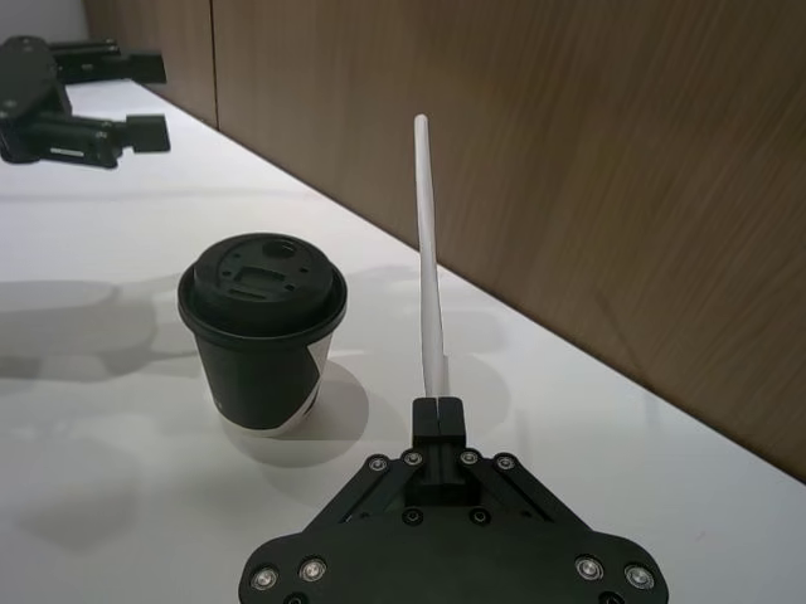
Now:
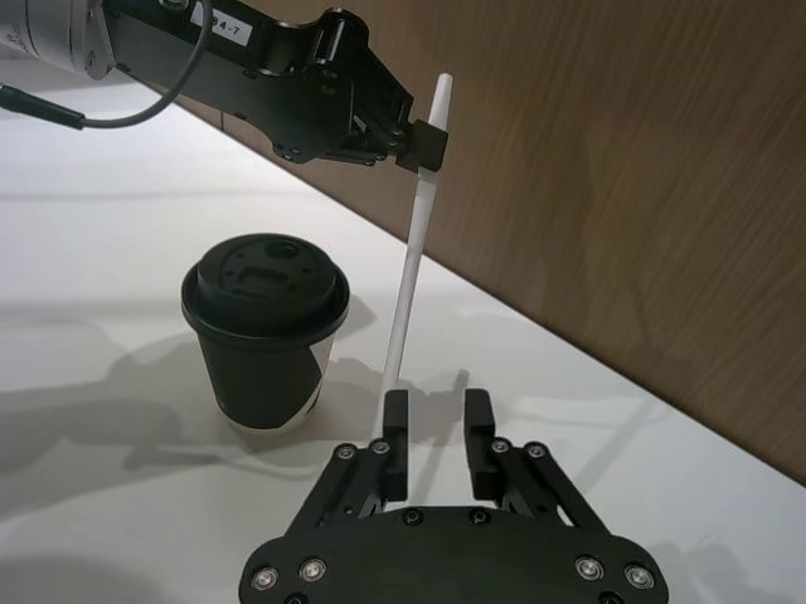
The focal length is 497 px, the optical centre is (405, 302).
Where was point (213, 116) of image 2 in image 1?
[208, 113]
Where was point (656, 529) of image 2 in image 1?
[655, 526]
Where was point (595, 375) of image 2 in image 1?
[592, 373]
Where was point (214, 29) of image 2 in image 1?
moved
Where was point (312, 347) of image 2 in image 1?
[310, 347]
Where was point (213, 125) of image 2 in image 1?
[207, 123]
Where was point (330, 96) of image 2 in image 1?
moved
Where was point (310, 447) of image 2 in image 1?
[309, 447]
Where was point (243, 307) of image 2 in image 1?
[240, 307]
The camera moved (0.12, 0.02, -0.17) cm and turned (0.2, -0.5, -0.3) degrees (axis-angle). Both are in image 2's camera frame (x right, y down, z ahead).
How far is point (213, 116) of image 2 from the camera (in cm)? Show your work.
Match in image 1: (208, 113)
Lens distortion: small
Without the rotation = (208, 113) rotated by (-0.2, 0.5, 0.3) degrees = (214, 115)
Shift in x = 214 - 213 = 1 px, too small to triangulate
Depth: about 65.8 cm
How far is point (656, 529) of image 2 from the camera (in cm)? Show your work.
Match in image 1: (655, 526)
Lens distortion: small
Without the rotation = (655, 526) rotated by (-0.2, 0.5, 0.3) degrees = (660, 530)
Shift in x = 660 - 656 = 4 px, too small to triangulate
Depth: about 30.6 cm
